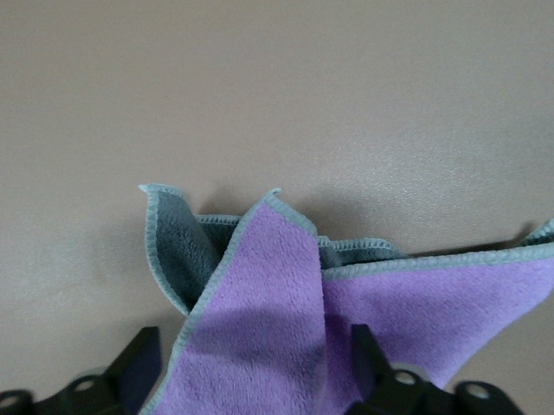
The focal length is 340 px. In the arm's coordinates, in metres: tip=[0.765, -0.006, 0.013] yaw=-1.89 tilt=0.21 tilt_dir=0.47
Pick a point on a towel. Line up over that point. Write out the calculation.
Towel: pixel (285, 328)
Where the gripper would land: (257, 330)
Offset right in the image ≈ 0.016 m
Offset up in the image ≈ 0.006 m
Image right, in the arm's axes = (cos(yaw), sin(yaw)) = (cos(-1.89), sin(-1.89)) = (-0.314, -0.949)
Image up, in the arm's axes = (-sin(yaw), cos(yaw)) = (0.949, -0.314)
Move = offset right × image right + offset up × image up = 0.016 × (-0.314, -0.949) + 0.006 × (0.949, -0.314) = (0.001, -0.017) m
Goal = tip + move = (0.765, -0.006) + (0.001, -0.017) = (0.766, -0.023) m
Length of the move = √(0.001² + (-0.017)²) = 0.017 m
Lined up before moving (within 0.02 m)? 0.017 < 0.02, so yes
